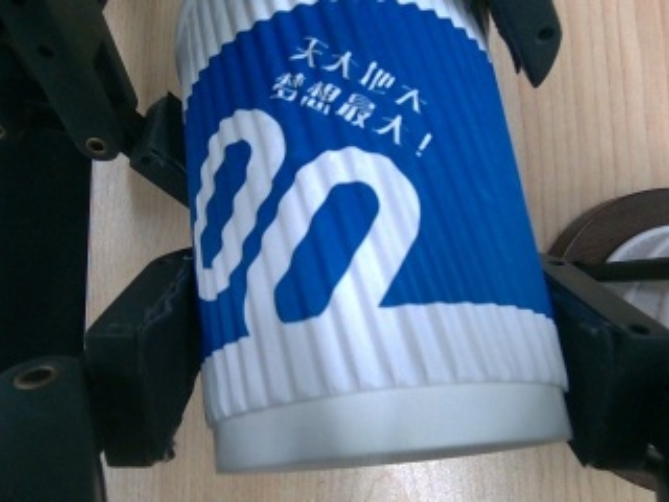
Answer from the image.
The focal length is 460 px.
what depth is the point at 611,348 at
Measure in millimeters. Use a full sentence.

The point at 611,348 is at a depth of 66 millimeters.

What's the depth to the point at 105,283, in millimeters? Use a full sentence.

The point at 105,283 lies at roughly 147 millimeters from the camera.

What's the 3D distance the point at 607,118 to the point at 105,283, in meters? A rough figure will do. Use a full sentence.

The estimated distance from the point at 105,283 to the point at 607,118 is 0.20 meters.

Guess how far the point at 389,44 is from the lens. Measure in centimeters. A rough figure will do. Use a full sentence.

From the viewpoint of this photo, the point at 389,44 is 6 centimeters away.

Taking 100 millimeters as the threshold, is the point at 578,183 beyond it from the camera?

yes

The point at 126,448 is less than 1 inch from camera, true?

no

